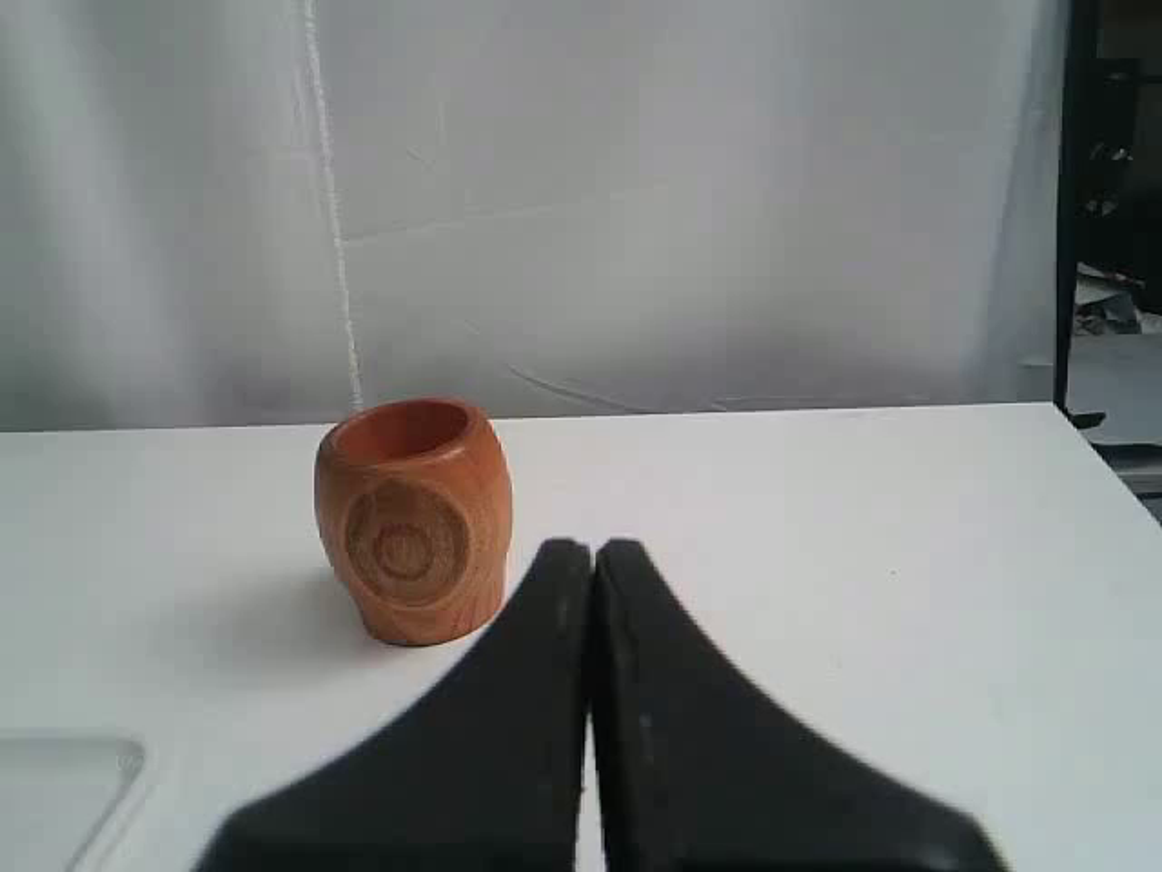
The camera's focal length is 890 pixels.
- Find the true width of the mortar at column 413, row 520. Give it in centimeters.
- 10.1 centimeters
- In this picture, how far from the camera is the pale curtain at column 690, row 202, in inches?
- 30.6 inches
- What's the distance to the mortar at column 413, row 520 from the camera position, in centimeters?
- 45.0 centimeters
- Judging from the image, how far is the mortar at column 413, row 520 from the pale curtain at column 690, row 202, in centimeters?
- 44.0 centimeters
